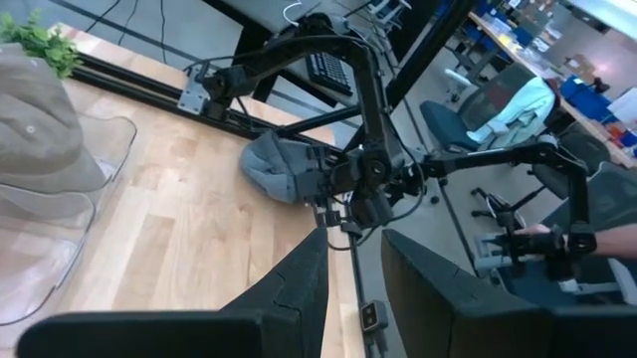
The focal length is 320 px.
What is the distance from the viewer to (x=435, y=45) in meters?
0.673

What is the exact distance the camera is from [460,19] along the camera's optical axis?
2.088 feet

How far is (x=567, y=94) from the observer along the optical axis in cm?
339.8

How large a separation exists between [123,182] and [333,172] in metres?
0.386

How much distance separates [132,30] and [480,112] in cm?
276.1

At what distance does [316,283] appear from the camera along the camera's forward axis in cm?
7.2

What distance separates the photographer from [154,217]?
0.558 meters

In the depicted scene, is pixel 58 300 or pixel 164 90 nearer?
pixel 58 300

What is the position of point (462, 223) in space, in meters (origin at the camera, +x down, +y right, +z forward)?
(0.348, 1.208, 2.748)

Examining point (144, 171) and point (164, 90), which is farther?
point (164, 90)

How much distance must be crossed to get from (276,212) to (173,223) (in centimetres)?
21.2

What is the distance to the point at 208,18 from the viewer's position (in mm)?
2993

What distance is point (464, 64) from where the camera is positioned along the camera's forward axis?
4514 millimetres

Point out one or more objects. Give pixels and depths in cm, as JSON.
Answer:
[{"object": "table", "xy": [199, 239], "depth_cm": 57.3}]

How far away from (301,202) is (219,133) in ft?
0.851

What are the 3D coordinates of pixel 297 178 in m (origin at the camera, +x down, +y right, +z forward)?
(-0.009, -0.050, 0.674)

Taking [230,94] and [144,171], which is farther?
[230,94]

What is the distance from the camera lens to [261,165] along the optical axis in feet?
2.382
